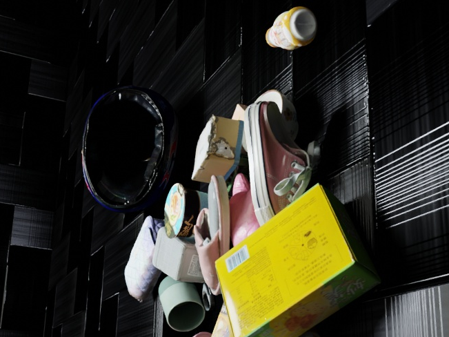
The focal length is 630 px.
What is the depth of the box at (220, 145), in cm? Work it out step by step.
Edge pixels: (221, 116), (208, 182)
Real size ≈ 12.3 cm
Size in the image = √((221 − 208)² + (182 − 116)²) = 67 px
Depth = focal length × real size / size in the image = 630 × 12.3 / 67 = 115.7 cm
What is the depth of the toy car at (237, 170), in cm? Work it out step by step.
Edge pixels: (243, 151), (229, 197)
Real size ≈ 9.4 cm
Size in the image = √((243 − 229)² + (197 − 151)²) = 48 px
Depth = focal length × real size / size in the image = 630 × 9.4 / 48 = 123.4 cm
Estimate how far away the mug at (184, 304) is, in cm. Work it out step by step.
Edge pixels: (181, 282), (181, 332)
Real size ≈ 10.7 cm
Size in the image = 332 − 282 = 50 px
Depth = focal length × real size / size in the image = 630 × 10.7 / 50 = 134.8 cm
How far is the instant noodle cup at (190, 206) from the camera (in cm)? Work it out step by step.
Edge pixels: (180, 183), (180, 237)
Real size ≈ 10.7 cm
Size in the image = 237 − 183 = 54 px
Depth = focal length × real size / size in the image = 630 × 10.7 / 54 = 124.8 cm
